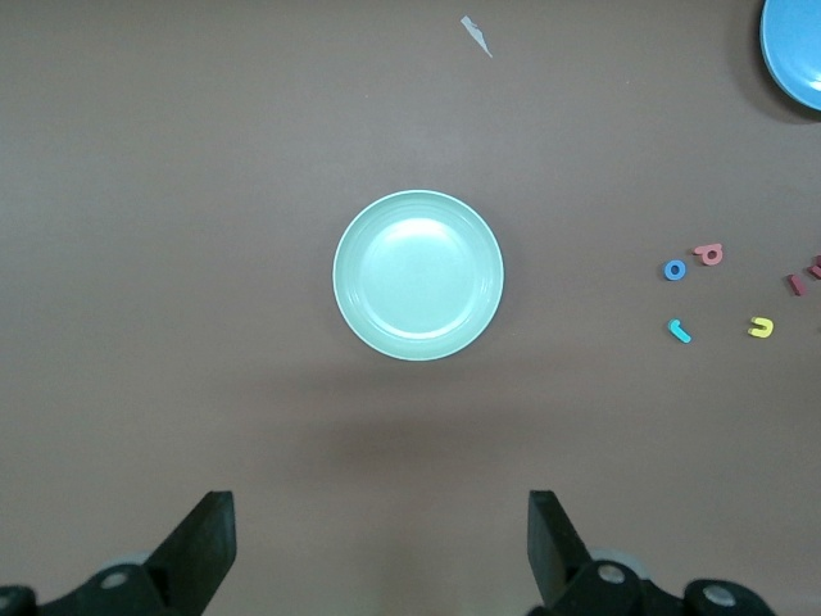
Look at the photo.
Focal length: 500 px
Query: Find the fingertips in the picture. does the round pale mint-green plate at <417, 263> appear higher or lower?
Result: higher
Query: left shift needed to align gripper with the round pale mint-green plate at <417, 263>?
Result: nope
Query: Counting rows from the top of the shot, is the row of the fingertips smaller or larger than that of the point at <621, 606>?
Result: smaller
